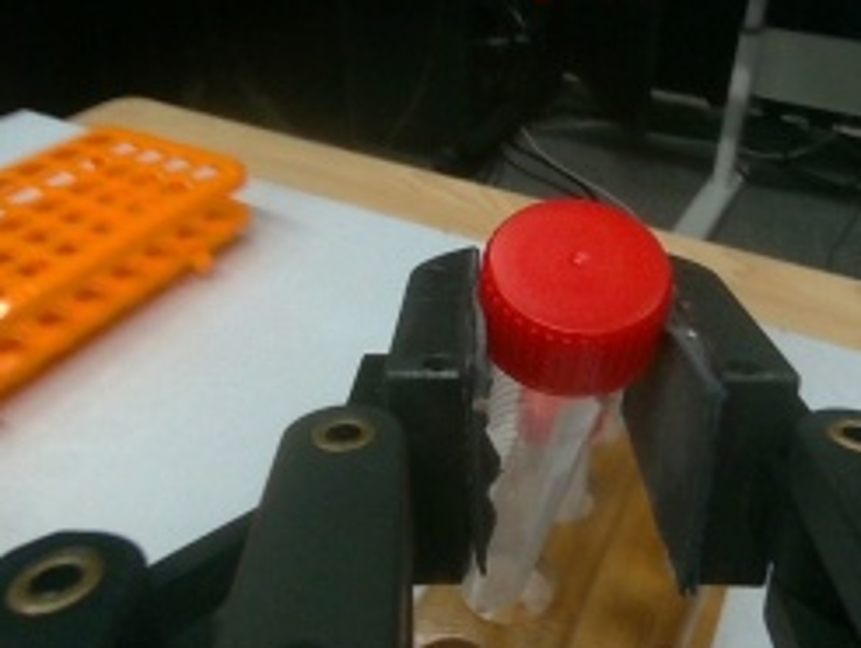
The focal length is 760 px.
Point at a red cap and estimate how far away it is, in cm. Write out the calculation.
Position in the image: (579, 278)
Edge pixels: (481, 297), (670, 297)
Size in the image = 670 - 481 = 189 px
Physical size ≈ 2.1 cm
Depth = focal length * physical size / size in the image = 760 * 2.1 / 189 = 8.4 cm
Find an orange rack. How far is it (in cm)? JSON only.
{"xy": [5, 267], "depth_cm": 35.2}
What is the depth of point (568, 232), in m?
0.093
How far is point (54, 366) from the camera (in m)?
0.367
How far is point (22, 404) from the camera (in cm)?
34.6
